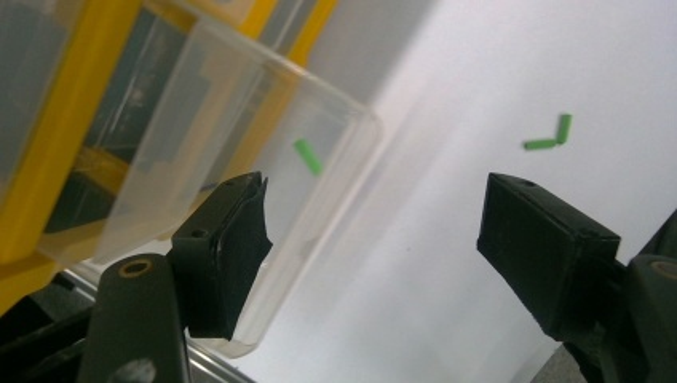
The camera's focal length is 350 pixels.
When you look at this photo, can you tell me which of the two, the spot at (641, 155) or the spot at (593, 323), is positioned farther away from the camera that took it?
the spot at (641, 155)
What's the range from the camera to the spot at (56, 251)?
15.0cm
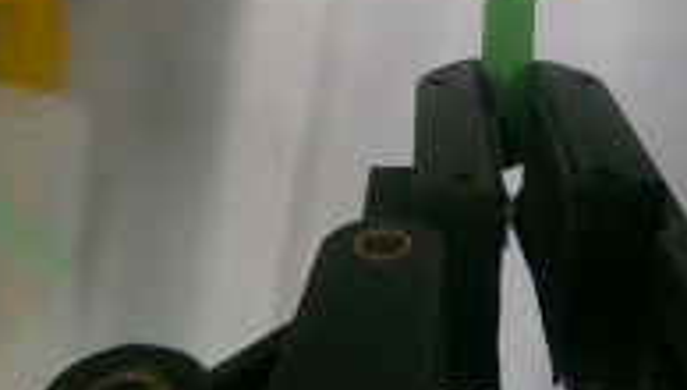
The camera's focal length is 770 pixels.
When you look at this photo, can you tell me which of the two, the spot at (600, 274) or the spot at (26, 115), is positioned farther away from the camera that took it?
the spot at (26, 115)
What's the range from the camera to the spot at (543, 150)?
9.7cm
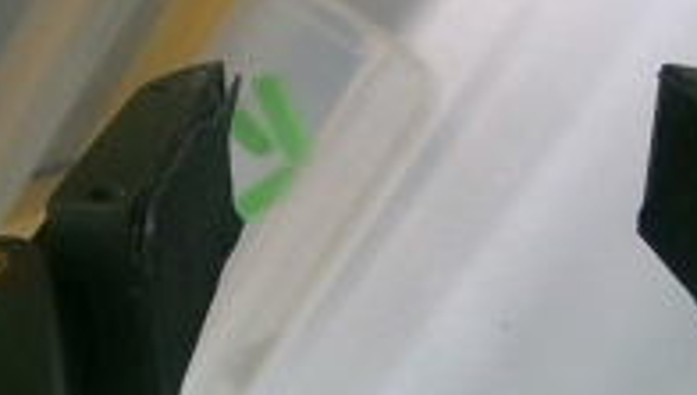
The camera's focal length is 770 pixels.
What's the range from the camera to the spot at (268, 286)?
34.0cm
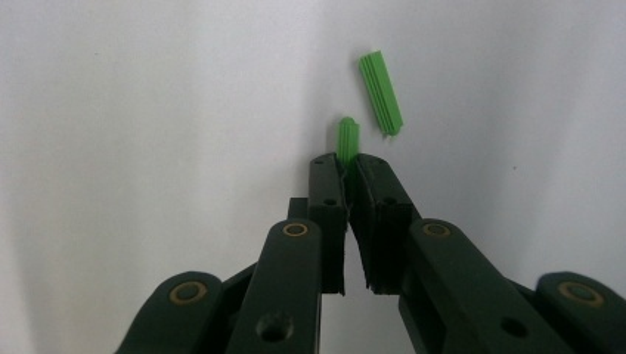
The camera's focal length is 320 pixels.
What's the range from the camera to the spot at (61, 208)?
11.2cm
